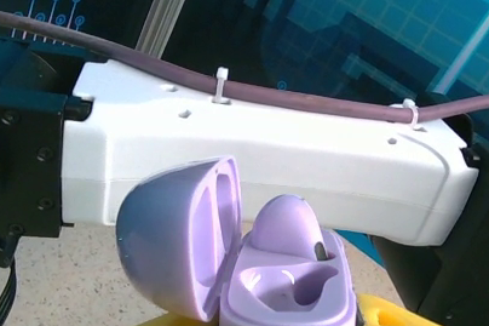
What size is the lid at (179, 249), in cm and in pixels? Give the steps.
Actual size: about 2.3 cm
Endpoints: (177, 169), (181, 314)
Size in pixels = sqrt((181 - 177)^2 + (314 - 169)^2) = 145 px
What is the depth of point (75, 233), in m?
0.50
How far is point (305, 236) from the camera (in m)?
0.08
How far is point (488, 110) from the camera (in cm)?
69.8
